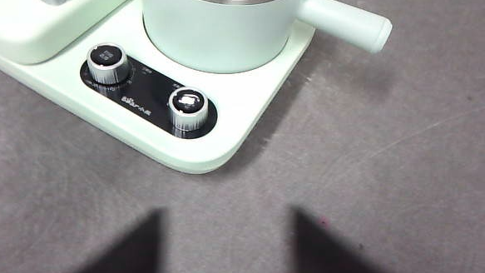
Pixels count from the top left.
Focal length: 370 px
Within 19 millimetres, is the end effector aimed at the knob near 188,102? -> No
Need to align with the lid near 1,15: what's my horizontal and vertical correction? A rough figure will do. -> 194 millimetres to the left and 46 millimetres up
How far forward must the end effector still travel before its fingertips come level with the knob near 188,102? A rough figure will do. -> 196 millimetres
gripper pushed 520 millimetres where it points... still short of the pot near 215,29? -> No
Advance the TCP 300 millimetres along its approach direction: would it remain short of the lid near 1,15? -> No
what in-plane offset gets the end effector aligned with the pot in the wrist cam view
A rough figure will do. -> 9 millimetres to the left and 36 millimetres up
